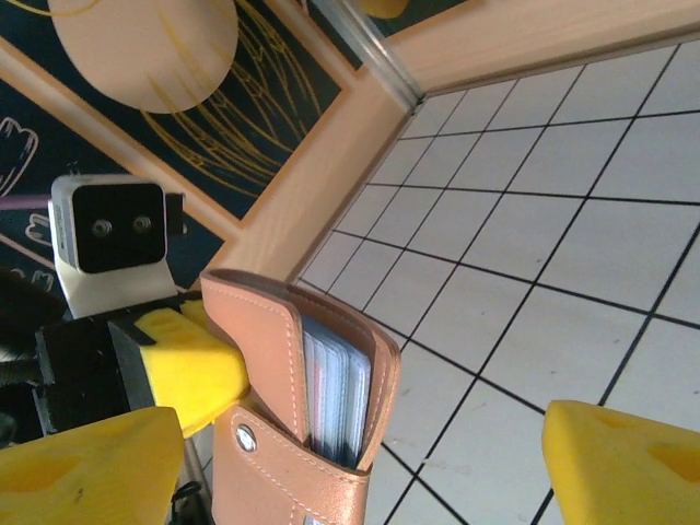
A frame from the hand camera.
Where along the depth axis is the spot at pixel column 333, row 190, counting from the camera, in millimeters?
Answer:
Approximately 821 millimeters.
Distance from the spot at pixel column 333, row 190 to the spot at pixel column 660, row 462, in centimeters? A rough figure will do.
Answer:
My estimate is 78 centimeters.
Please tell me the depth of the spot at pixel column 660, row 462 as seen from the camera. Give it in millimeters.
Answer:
Estimated at 65 millimeters.
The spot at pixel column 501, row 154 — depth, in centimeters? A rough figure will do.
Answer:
54 centimeters from the camera.
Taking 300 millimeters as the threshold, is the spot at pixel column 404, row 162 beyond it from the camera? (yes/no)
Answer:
Yes.
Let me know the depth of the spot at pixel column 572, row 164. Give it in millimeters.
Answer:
Somewhere near 444 millimeters.
